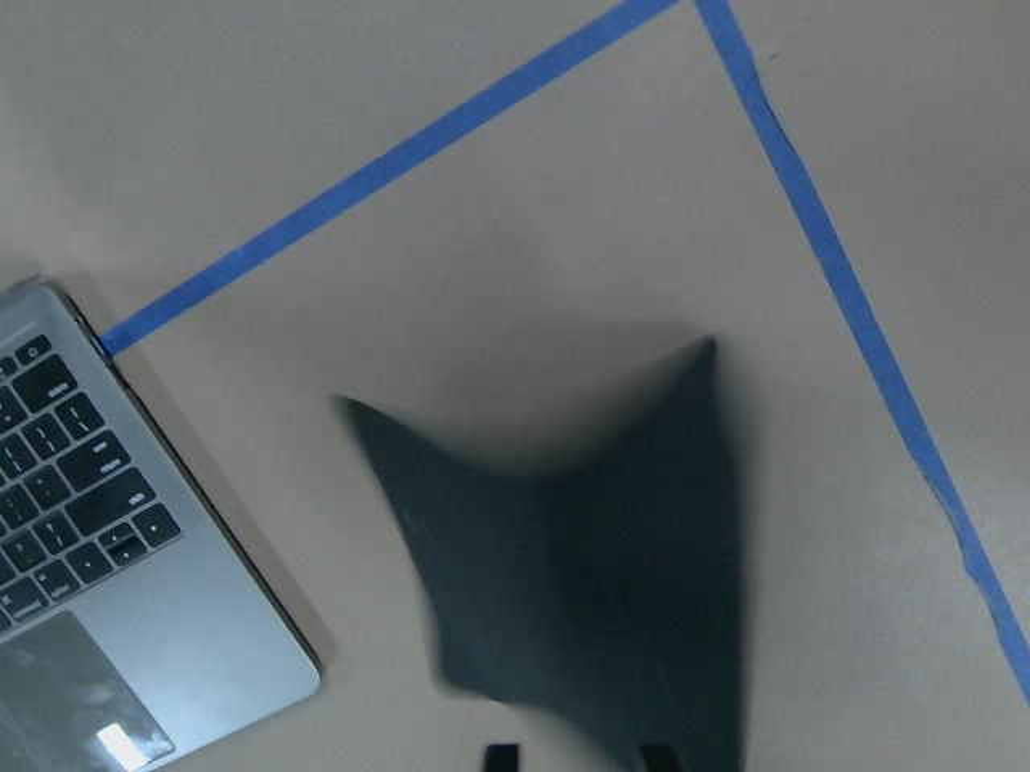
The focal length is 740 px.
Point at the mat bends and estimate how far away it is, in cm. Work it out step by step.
Location: (596, 565)
Edge pixels: (431, 603), (742, 552)
Span in the image = sqrt((742 - 431)^2 + (603 - 552)^2) = 315 px
Physical span ≈ 13.6 cm
Depth = focal length * physical span / span in the image = 740 * 13.6 / 315 = 31.9 cm
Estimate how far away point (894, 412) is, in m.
0.291
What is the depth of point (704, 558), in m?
0.314
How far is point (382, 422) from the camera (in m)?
0.309
